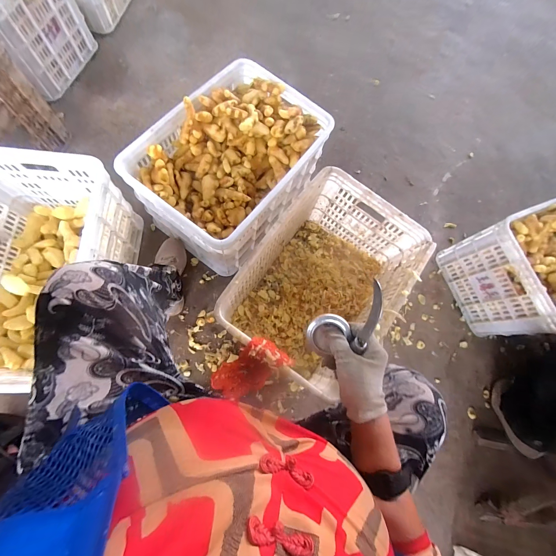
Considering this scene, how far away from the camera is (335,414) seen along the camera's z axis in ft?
1.394

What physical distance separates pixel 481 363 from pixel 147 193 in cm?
117.8

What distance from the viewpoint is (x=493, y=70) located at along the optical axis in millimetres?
1185

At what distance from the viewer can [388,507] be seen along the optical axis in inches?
11.80

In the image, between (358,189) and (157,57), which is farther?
(157,57)

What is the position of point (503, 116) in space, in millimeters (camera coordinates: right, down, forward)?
(965, -694, 1117)

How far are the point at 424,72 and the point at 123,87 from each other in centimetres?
135.0

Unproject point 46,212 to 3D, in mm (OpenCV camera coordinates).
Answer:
(-839, -238, 944)

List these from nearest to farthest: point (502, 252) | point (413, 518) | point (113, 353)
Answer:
1. point (413, 518)
2. point (113, 353)
3. point (502, 252)

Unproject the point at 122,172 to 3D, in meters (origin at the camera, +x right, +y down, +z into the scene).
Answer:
(-0.414, -0.280, 0.693)

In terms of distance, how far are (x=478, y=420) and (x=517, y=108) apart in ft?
4.174

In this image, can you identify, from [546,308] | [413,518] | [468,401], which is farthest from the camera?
[468,401]

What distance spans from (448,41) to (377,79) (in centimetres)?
47.3

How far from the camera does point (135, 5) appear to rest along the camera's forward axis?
51.39 inches

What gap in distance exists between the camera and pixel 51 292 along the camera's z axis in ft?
1.212

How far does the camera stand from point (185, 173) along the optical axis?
2.642 ft

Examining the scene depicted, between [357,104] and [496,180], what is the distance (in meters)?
0.664

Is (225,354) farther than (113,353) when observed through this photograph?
Yes

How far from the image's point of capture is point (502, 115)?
1.119 meters

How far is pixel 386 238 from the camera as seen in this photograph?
2.635ft

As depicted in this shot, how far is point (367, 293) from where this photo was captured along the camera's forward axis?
0.847 m

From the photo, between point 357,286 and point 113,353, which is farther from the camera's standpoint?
point 357,286

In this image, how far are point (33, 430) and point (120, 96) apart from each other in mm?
1347
